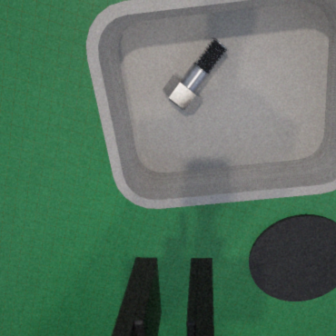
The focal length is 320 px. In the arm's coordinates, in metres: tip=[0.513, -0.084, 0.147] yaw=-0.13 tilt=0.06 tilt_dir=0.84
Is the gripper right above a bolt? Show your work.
Bolt: at (193, 78)
Where the gripper would land: (188, 136)
Error right in the image ≈ 0.006 m
Error up in the image ≈ 0.049 m
Image right, in the arm's axes = (cos(yaw), sin(yaw)) = (cos(-0.13), sin(-0.13)) = (0.992, -0.130)
Image up, in the arm's axes = (-sin(yaw), cos(yaw)) = (0.130, 0.992)
Move = error right * image right + error up * image up = 0.006 * (0.992, -0.130) + 0.049 * (0.130, 0.992) = (0.012, 0.048) m
New position = tip + move = (0.513, -0.084) + (0.012, 0.048) = (0.525, -0.036) m
Distance to move = sqrt(0.012^2 + 0.048^2) = 0.049 m
Lined up (within 0.02 m)? 0.049 >= 0.02, so no
